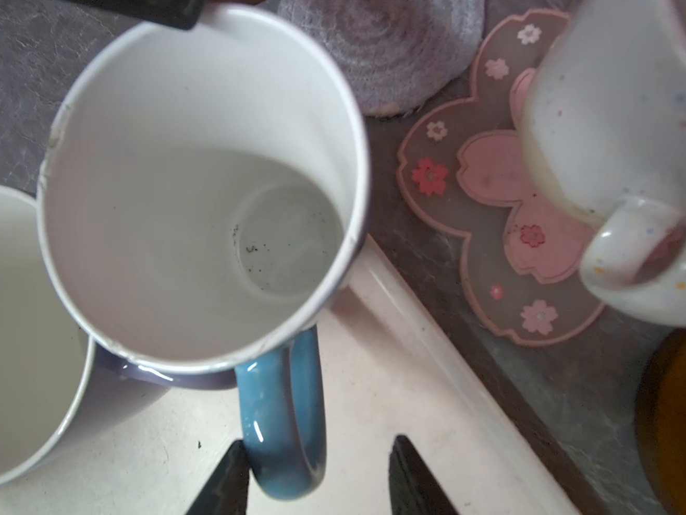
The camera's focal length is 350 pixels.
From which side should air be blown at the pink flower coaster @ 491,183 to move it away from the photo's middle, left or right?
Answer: Left.
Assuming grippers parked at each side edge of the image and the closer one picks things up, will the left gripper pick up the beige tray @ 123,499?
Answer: Yes.
